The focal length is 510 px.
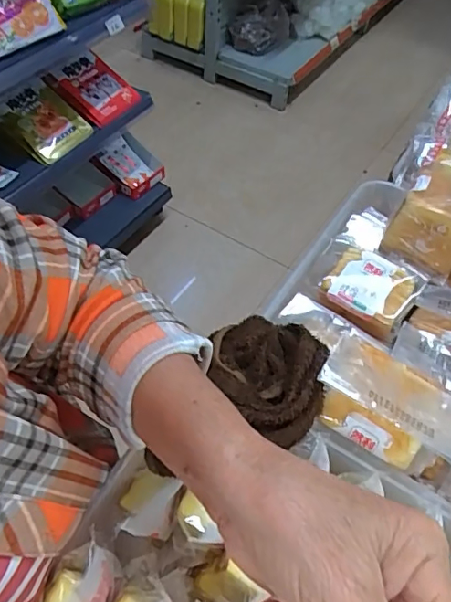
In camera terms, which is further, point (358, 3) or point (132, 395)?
point (358, 3)

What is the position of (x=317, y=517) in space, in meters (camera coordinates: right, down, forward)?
(0.034, 0.080, 0.197)

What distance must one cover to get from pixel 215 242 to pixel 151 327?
3.980 feet

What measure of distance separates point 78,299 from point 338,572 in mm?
189

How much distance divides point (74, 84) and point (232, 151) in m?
0.816

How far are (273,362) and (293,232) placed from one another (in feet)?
4.564

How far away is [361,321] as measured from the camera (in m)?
0.445

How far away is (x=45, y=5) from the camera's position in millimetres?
726

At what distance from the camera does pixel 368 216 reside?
0.507 meters

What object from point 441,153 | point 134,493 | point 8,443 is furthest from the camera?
point 441,153

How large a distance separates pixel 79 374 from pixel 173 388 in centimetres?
7.5

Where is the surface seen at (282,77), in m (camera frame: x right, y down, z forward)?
(0.185, -0.723, 1.622)

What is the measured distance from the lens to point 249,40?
1537 millimetres

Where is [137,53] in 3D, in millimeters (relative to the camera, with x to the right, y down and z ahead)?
(-270, -760, 1514)

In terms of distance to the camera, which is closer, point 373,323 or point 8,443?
point 8,443

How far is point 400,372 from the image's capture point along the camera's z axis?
0.367 meters

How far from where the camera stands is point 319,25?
5.348ft

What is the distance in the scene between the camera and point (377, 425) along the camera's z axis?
35.7 centimetres

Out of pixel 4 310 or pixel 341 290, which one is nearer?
pixel 4 310

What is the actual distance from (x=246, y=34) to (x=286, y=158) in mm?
415

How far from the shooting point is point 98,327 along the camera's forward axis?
290 millimetres

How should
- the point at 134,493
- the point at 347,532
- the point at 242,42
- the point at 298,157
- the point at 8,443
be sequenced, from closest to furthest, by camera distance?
the point at 347,532, the point at 8,443, the point at 134,493, the point at 242,42, the point at 298,157

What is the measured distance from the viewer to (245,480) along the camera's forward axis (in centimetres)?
21.1
